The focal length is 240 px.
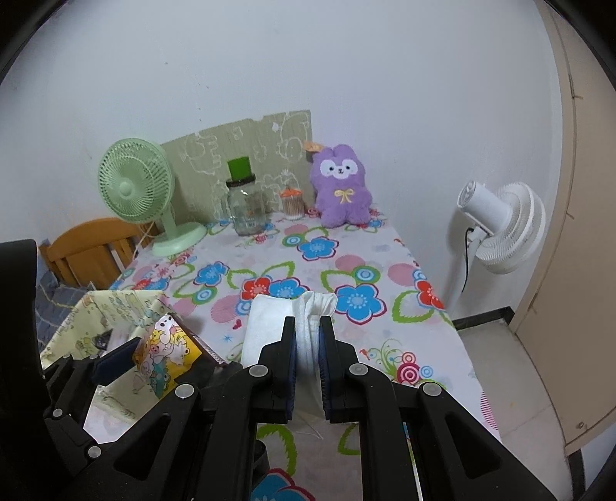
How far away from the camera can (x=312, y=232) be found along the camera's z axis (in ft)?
1.784

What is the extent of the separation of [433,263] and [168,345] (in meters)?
0.869

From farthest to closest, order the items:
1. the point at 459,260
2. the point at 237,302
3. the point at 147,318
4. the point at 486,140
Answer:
the point at 459,260, the point at 486,140, the point at 237,302, the point at 147,318

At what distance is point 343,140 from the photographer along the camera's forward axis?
576 mm

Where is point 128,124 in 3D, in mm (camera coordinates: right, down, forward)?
(-565, -444, 497)

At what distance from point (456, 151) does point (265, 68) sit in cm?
60.7

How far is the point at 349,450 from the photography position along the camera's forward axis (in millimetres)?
169

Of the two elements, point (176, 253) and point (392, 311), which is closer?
point (392, 311)

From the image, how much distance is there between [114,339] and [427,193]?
2.730 feet

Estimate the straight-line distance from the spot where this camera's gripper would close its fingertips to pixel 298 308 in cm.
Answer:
1.5

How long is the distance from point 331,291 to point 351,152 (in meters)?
0.394

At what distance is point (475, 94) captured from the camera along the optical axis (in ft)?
1.484

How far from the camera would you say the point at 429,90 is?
475 millimetres

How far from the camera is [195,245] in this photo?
0.574 m

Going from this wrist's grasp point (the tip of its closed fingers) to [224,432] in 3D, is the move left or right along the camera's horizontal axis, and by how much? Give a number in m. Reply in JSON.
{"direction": "left", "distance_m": 0.022}

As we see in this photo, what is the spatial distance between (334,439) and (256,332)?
14.1 cm

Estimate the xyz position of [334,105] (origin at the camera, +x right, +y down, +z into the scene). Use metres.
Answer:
(0.075, -0.418, 0.523)

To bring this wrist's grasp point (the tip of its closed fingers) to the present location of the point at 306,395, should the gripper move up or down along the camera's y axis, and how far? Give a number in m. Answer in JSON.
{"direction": "down", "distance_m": 0.035}

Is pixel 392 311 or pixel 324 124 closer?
pixel 392 311

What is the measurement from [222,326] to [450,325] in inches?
12.77

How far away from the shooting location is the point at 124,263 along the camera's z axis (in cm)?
74.7

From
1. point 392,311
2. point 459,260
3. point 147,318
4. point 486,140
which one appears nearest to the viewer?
point 147,318

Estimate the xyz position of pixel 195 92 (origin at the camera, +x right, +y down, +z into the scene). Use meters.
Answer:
(-0.307, -0.478, 0.480)

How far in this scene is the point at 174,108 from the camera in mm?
499

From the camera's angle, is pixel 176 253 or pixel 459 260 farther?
pixel 459 260

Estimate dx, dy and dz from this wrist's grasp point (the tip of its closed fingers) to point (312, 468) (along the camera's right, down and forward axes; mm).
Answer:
(5, 151, 28)

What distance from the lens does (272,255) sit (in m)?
0.479
